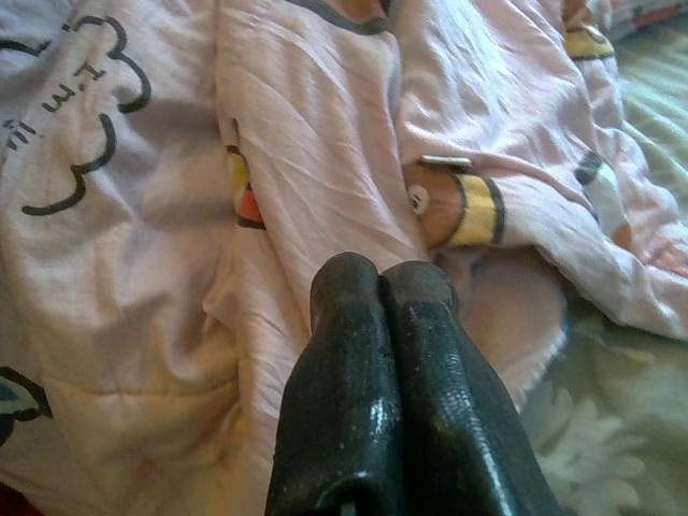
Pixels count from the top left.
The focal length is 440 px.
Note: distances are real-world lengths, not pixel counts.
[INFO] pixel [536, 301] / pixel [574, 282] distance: 0.02 meters
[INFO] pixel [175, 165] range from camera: 0.23 meters
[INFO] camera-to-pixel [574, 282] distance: 0.19 meters
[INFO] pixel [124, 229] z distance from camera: 0.21 meters
